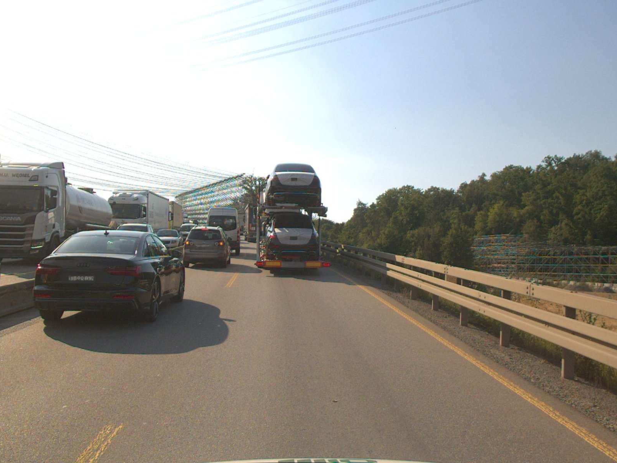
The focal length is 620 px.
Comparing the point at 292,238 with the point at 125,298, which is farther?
the point at 292,238

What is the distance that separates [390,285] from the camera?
707 inches

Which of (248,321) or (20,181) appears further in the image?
(20,181)

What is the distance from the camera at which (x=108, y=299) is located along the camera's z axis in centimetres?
894

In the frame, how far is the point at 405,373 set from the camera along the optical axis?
688 centimetres

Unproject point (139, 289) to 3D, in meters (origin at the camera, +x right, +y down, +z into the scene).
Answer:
(-2.58, 0.83, 9.43)

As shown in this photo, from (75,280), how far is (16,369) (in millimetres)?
2697

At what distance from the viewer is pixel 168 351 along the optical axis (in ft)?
25.5

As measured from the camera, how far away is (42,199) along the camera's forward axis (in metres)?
23.8

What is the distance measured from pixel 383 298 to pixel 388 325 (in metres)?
4.21

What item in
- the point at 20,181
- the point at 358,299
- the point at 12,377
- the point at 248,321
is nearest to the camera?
the point at 12,377

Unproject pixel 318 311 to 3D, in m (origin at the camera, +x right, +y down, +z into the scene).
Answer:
(0.19, 1.45, 11.78)

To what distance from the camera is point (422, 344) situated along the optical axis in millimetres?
8542

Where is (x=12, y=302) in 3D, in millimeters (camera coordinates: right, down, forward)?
(-5081, 1157, 10598)

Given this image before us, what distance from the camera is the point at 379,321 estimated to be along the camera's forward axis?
10.7m

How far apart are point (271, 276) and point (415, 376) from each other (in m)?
13.8

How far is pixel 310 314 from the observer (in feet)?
37.7

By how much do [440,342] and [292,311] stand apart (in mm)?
3727

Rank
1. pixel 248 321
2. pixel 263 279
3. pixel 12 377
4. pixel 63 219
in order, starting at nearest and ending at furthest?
pixel 12 377 < pixel 248 321 < pixel 263 279 < pixel 63 219

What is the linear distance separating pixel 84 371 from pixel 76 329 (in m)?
2.93

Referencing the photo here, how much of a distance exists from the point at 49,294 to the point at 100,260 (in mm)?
907

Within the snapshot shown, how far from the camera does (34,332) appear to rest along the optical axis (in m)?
8.99

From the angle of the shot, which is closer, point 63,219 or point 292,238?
point 292,238
